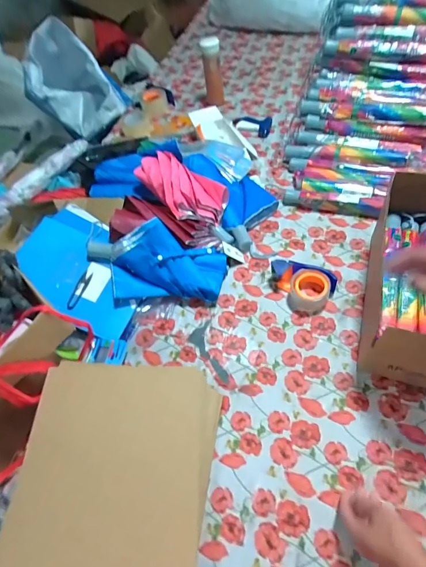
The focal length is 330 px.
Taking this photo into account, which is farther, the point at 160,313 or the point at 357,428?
the point at 160,313

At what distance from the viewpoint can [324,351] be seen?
68.7cm

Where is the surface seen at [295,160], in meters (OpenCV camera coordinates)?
(0.245, -0.369, 0.993)

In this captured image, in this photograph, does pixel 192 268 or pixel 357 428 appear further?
pixel 192 268

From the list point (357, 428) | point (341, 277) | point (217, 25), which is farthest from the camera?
point (217, 25)

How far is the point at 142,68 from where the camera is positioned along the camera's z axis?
1924 mm

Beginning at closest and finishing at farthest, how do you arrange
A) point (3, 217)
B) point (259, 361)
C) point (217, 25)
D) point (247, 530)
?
point (247, 530) → point (259, 361) → point (3, 217) → point (217, 25)

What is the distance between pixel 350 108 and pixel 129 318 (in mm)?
816

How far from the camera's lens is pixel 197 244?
2.597ft

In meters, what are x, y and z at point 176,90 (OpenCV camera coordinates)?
(-0.155, -0.817, 1.405)

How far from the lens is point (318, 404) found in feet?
2.07

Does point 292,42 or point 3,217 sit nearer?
point 3,217

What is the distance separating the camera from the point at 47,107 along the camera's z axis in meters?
1.28

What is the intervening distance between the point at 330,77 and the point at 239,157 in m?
0.37

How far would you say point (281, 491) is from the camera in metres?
0.56

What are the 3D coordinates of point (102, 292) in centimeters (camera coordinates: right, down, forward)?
(-26.1, 2.3, 78.7)

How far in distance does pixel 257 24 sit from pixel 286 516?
6.353ft

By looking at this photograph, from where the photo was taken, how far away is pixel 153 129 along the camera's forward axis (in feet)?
4.14

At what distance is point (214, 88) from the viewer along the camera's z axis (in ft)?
4.29

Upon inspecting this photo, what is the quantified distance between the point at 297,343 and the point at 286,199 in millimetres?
429

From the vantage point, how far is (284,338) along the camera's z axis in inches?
28.22

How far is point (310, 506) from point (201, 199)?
0.68 meters

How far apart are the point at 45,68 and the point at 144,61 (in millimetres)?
686
